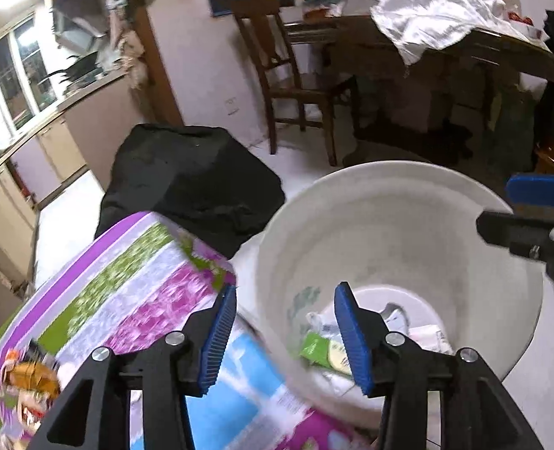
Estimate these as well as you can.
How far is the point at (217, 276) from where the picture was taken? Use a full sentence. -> The point at (217, 276) sits 47.5 centimetres from the camera.
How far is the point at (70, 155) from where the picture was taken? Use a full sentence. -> The point at (70, 155) sits 211.1 centimetres from the camera.
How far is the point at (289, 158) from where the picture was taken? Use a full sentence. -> The point at (289, 158) sits 143.4 centimetres from the camera.
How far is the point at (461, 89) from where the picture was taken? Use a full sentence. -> The point at (461, 89) sits 114.4 centimetres from the camera.
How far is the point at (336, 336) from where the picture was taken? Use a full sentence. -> The point at (336, 336) sits 30.0 centimetres from the camera.
